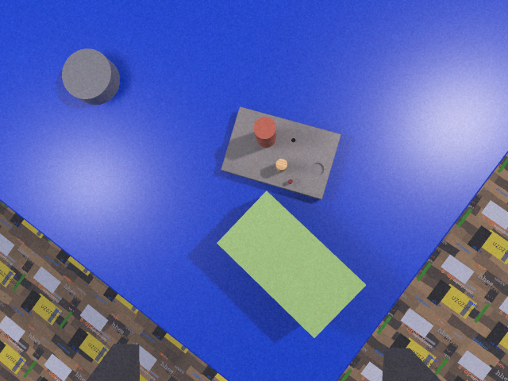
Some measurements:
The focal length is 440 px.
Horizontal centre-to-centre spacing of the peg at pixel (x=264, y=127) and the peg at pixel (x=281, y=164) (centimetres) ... 3.2
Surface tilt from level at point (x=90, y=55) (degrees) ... 0
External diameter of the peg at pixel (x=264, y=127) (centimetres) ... 1.9
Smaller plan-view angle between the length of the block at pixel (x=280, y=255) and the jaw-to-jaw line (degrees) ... 43
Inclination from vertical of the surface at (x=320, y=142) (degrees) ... 90
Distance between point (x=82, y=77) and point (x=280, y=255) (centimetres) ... 26.5
